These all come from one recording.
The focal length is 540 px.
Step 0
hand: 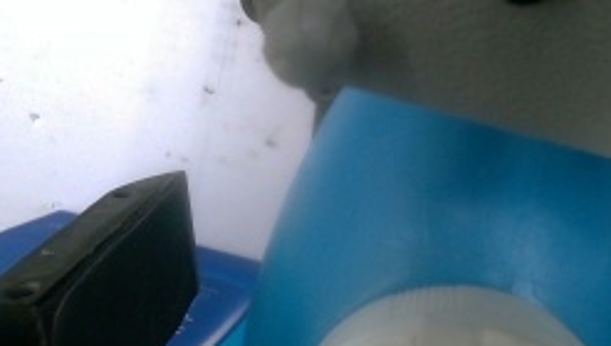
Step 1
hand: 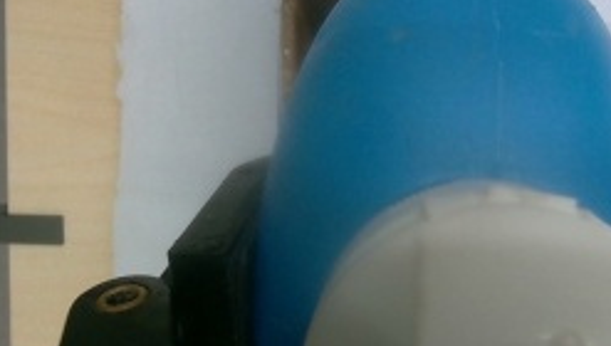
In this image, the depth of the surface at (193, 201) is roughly 377 millimetres.
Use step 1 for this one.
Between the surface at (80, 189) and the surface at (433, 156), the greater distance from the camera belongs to the surface at (80, 189).
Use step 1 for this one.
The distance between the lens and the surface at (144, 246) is 386 millimetres.
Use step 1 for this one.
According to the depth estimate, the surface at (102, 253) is 404 millimetres from the camera.
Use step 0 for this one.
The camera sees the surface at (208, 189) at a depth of 355 millimetres.
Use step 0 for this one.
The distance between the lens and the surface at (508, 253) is 71 millimetres.
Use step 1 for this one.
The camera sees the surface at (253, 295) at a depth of 83 millimetres.
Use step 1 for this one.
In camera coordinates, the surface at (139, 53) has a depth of 370 millimetres.
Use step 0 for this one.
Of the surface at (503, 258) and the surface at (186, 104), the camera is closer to the surface at (503, 258).
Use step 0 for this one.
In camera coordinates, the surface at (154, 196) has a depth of 88 millimetres.
